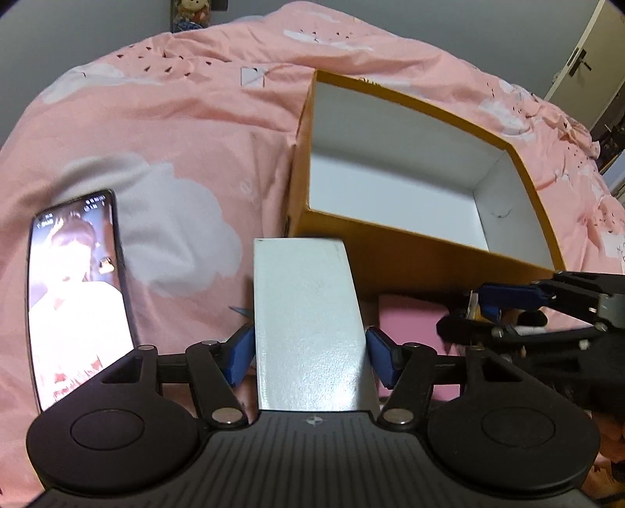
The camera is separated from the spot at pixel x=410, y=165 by 409 millimetres.
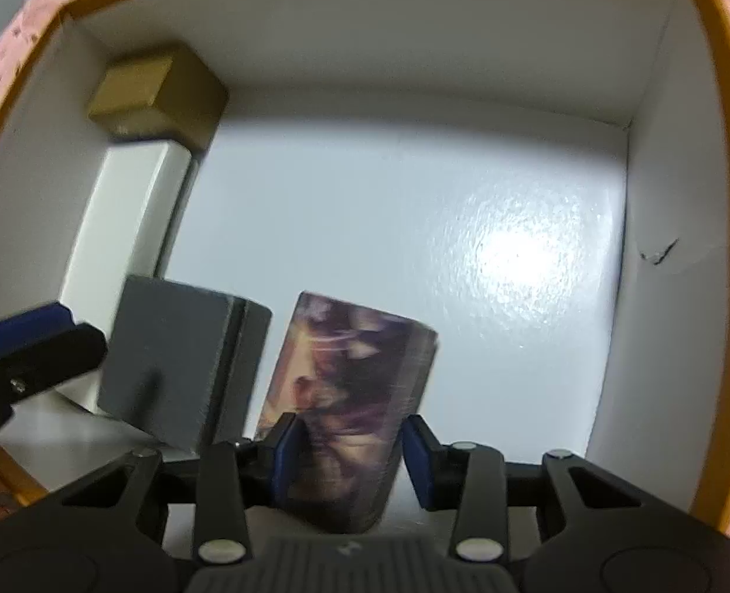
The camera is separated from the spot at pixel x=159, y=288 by 193 millimetres.
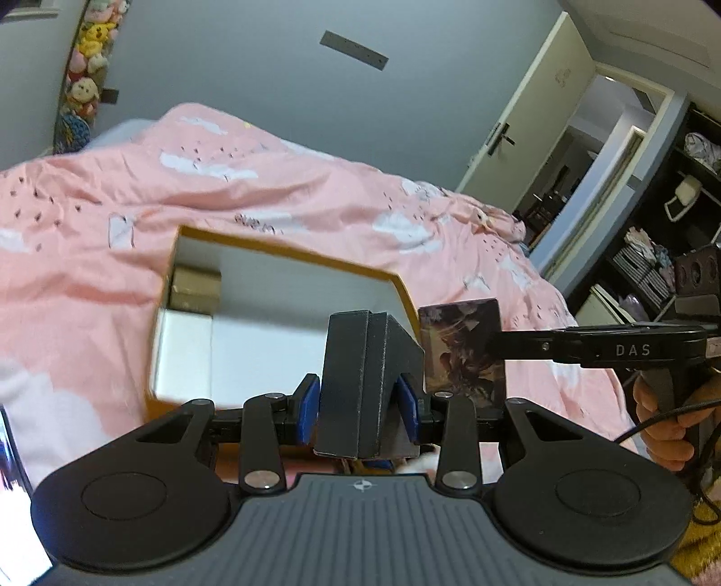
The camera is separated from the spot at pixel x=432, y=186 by 1320 millimetres.
